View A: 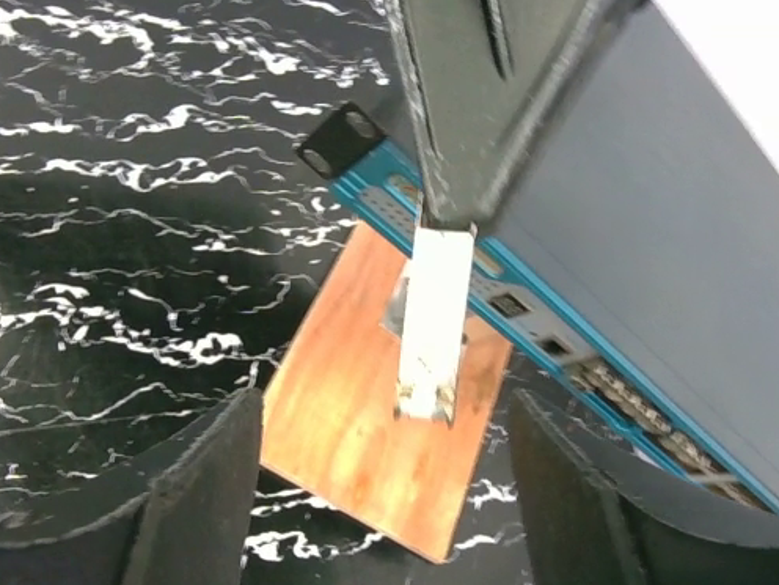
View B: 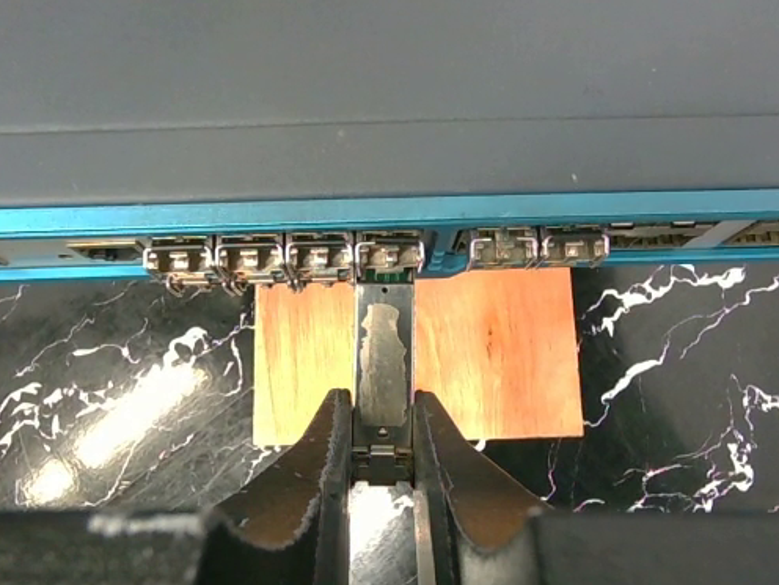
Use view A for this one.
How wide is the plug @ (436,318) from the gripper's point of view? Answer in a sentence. The plug @ (436,318) is approximately 1.4 centimeters in width.
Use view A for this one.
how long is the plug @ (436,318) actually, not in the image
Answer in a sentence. Measured along its longest side, the plug @ (436,318) is about 4.4 centimeters.
